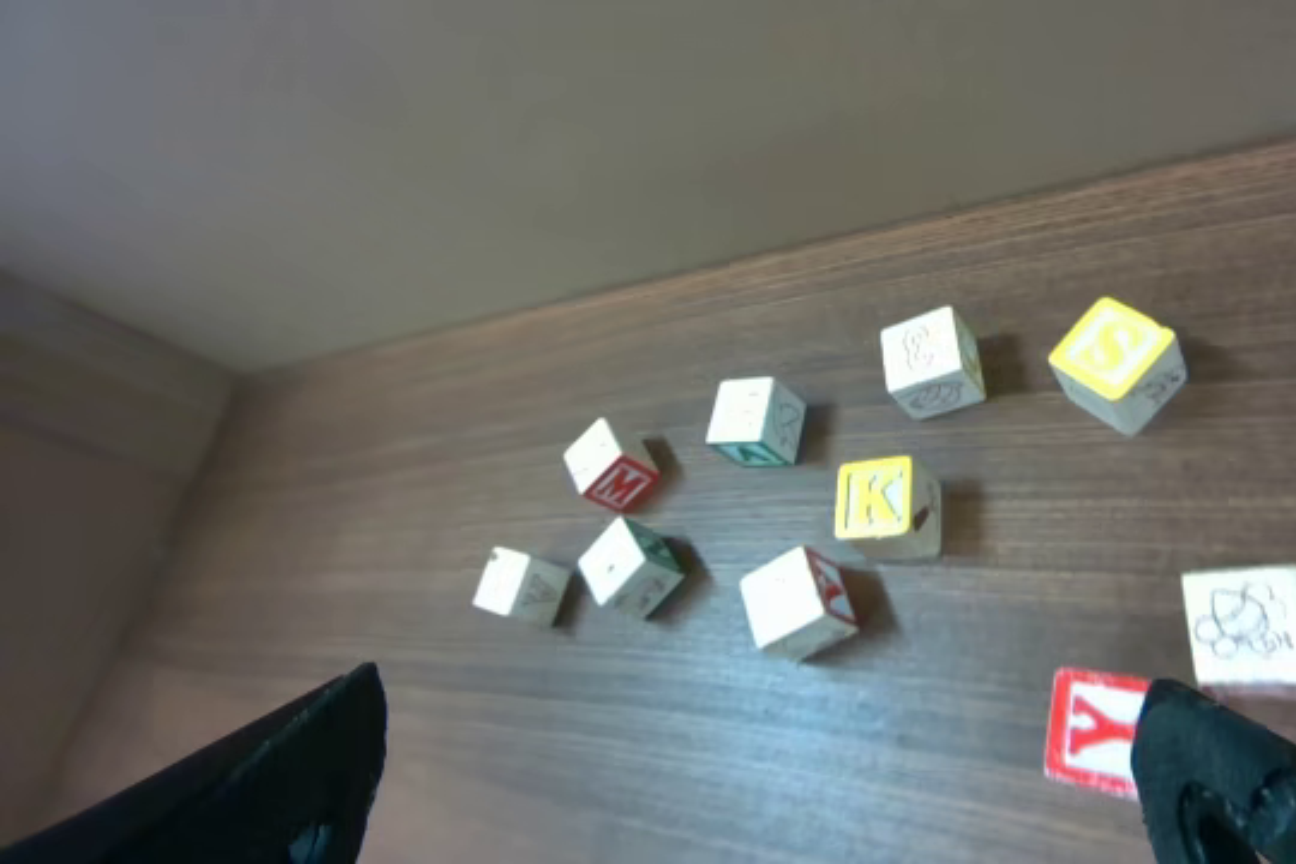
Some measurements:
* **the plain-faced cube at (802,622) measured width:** 0.039 m.
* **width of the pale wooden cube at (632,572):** 0.038 m.
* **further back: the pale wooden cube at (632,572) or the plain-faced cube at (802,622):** The pale wooden cube.
